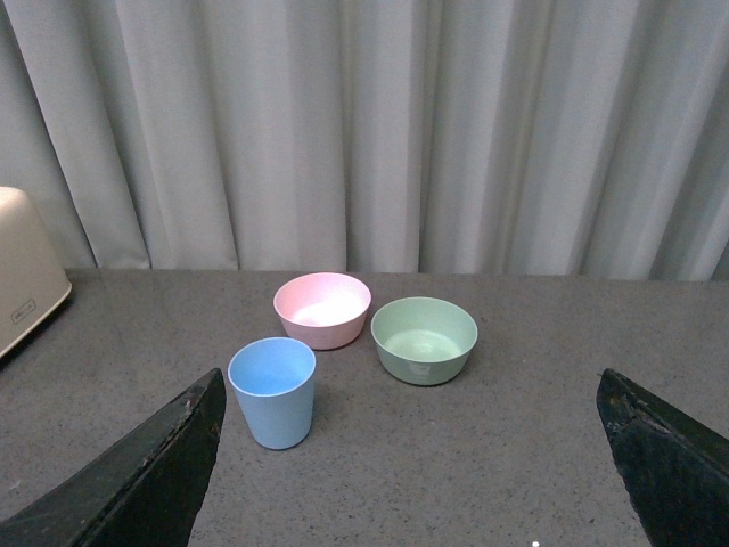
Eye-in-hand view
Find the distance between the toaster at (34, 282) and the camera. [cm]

56.3cm

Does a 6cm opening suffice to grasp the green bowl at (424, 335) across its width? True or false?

false

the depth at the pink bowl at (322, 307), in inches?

24.0in

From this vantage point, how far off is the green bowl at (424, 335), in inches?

21.9in

